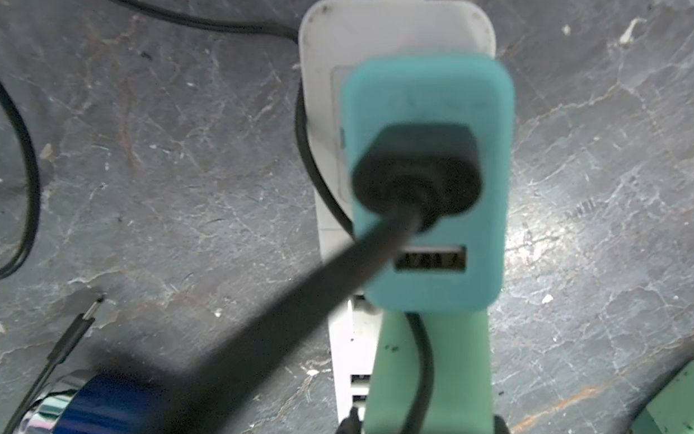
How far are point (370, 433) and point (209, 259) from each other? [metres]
0.10m
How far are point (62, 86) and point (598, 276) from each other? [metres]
0.20m
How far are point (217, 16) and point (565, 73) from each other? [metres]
0.11m
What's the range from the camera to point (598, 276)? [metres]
0.13m
